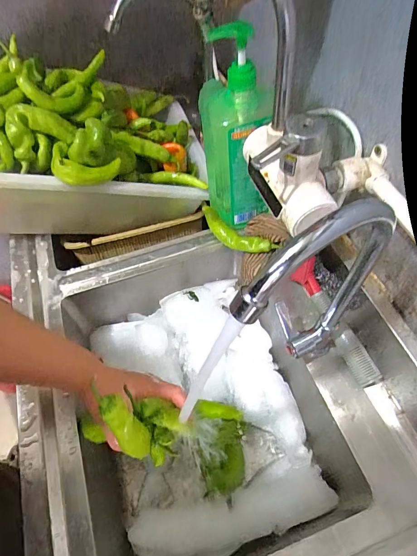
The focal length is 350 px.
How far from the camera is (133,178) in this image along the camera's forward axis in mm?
597

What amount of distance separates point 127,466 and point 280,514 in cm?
24.0

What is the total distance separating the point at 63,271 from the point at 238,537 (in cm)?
47.3

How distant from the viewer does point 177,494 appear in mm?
552

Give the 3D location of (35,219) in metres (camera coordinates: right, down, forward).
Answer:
(-0.284, -0.096, 0.574)

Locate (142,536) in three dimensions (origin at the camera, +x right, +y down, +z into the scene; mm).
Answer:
(-92, 356, 482)

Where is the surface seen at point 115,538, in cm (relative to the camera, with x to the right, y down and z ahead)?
(-12.4, 34.9, 46.8)

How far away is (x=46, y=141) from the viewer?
54.1 centimetres

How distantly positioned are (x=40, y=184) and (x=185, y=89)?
515mm

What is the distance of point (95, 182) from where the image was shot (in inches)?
20.69

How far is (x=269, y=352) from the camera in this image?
0.612 metres

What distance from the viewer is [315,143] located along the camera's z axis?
33.8 cm

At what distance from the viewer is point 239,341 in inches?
24.54

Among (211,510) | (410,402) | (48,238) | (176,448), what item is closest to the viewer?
(410,402)

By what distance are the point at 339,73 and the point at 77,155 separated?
0.366m

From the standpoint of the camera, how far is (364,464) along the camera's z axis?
0.415 metres

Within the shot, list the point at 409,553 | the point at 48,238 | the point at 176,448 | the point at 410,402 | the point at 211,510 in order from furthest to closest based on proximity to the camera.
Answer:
the point at 48,238 → the point at 176,448 → the point at 211,510 → the point at 410,402 → the point at 409,553

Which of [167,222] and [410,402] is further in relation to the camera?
[167,222]

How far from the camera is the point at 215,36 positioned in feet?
1.303

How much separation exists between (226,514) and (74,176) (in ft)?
1.740

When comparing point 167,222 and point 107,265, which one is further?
point 167,222

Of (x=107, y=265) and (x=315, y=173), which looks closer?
(x=315, y=173)

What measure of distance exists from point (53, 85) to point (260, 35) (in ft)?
1.106
